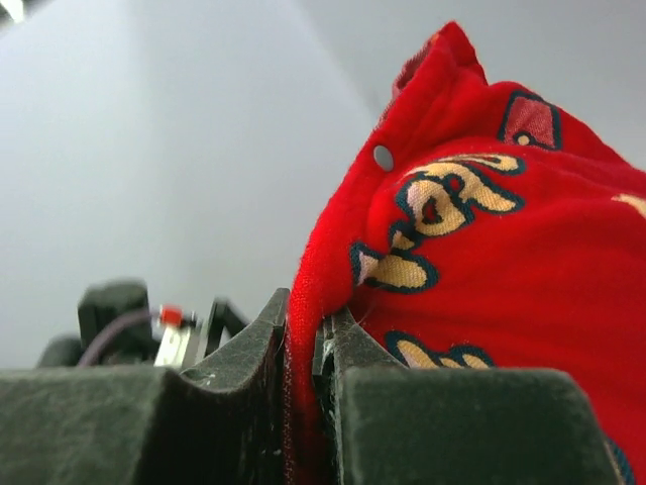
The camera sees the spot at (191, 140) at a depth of 74.6 centimetres.
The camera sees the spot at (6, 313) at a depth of 71.9 centimetres.
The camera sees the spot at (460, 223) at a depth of 16.8 centimetres.
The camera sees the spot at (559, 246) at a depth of 17.4 centimetres.
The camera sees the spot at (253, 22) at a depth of 73.7 centimetres.
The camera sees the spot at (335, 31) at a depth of 79.4 centimetres.
